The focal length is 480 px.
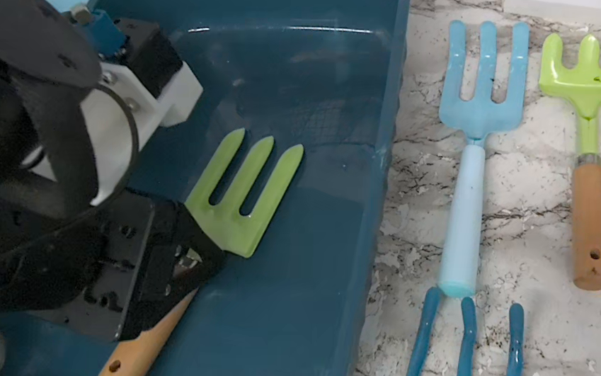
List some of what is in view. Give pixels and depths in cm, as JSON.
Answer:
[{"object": "dark teal storage box", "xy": [285, 295], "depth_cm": 33.8}, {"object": "light blue fork", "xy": [483, 88], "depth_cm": 35.5}, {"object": "wooden handle", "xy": [137, 362], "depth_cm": 33.5}]

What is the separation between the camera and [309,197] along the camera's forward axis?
36.5 cm

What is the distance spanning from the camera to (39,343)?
0.377 metres

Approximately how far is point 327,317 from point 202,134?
0.596ft

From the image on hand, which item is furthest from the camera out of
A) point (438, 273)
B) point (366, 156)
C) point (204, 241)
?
point (366, 156)

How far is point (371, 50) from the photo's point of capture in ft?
1.319

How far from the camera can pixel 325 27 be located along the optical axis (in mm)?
424

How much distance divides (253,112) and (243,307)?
0.491 ft

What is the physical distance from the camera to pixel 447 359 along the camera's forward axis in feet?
0.934

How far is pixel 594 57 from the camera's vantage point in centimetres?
31.7

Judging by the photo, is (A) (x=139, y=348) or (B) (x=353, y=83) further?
(B) (x=353, y=83)

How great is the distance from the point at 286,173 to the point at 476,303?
6.53 inches

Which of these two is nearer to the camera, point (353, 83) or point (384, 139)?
point (384, 139)

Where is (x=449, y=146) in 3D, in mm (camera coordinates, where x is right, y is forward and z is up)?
(112, 348, 30)

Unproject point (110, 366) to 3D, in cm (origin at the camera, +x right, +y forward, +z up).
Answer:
(-10.8, 33.8, -10.2)

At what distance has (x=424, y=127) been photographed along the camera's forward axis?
1.193 feet

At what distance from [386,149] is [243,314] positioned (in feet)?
0.472

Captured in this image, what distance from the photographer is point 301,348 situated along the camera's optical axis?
0.318m
